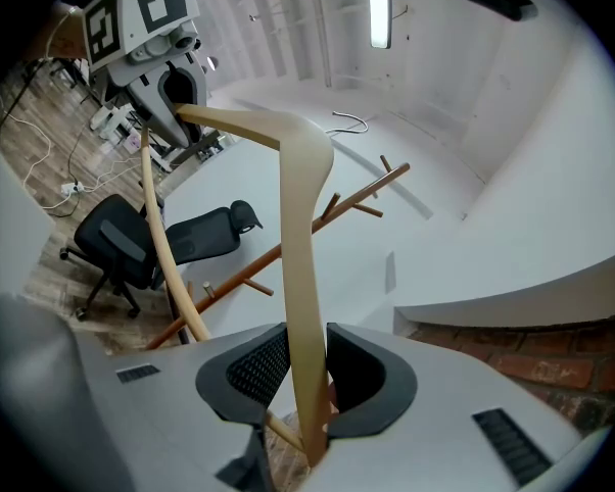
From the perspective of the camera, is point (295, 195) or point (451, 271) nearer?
point (295, 195)

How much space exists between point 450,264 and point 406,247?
0.306 meters

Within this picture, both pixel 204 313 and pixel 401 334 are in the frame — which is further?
pixel 204 313

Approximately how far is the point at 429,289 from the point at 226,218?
1155mm

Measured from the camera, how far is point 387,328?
25.12 inches

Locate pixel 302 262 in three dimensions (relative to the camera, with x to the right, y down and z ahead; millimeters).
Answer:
(-3, 11, 100)

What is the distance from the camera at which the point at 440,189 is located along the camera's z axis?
0.937 metres

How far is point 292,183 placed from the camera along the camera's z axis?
111mm

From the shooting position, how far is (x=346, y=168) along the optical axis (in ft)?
3.957

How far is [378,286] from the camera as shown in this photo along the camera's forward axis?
0.843 meters

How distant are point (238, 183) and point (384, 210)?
52.33 inches

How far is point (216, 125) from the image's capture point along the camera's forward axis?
0.108 meters

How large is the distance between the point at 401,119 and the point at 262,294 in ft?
7.427

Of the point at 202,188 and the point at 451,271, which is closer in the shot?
the point at 451,271

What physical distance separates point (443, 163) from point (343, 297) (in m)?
1.473

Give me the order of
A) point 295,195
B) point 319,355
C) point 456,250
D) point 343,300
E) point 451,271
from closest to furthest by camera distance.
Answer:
point 319,355, point 295,195, point 451,271, point 456,250, point 343,300

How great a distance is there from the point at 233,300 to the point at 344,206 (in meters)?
0.955

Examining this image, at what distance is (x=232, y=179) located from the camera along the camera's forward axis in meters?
1.427

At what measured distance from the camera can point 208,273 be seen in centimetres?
107.6

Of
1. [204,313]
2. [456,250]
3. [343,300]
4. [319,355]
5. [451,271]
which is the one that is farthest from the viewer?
[204,313]

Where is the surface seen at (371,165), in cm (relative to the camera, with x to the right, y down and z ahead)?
(53.0, -67.5, 114.5)

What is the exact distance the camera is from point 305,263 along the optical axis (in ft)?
0.327

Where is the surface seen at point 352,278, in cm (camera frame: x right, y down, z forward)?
(27.1, 19.3, 88.7)
